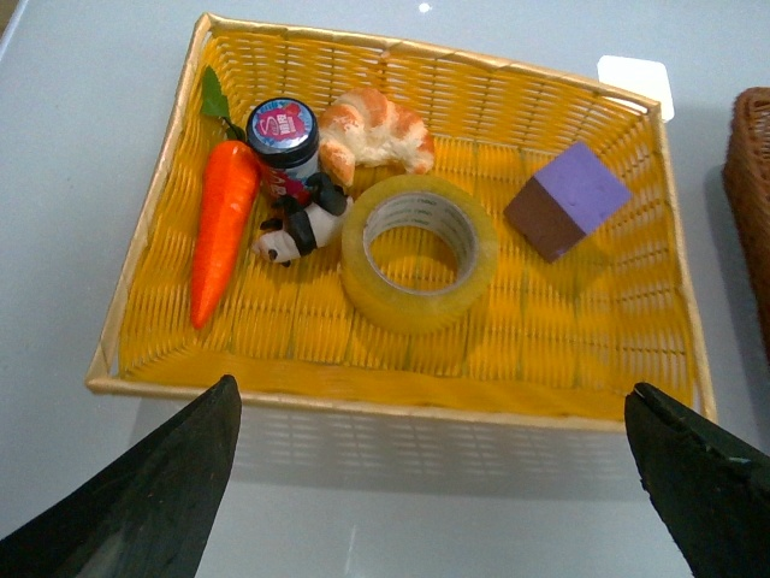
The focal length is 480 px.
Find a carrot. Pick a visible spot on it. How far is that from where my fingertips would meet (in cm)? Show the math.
Where the fingertips would meet: at (426, 396), depth ≈ 10.2 cm
Carrot: at (225, 230), depth ≈ 33.6 cm
Forward = object depth - fingertip depth = 33.6 - 10.2 = 23.4 cm
Right of the fingertips ≈ -12.0 cm
Down from the fingertips ≈ -6.6 cm
Distance = √(forward² + right² + down²) = √(23.4² + (-12.0)² + (-6.6)²) = 27.1 cm
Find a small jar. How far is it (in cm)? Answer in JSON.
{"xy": [283, 134], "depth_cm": 30.7}
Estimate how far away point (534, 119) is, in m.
0.411
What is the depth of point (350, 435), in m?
0.331
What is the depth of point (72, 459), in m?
0.307
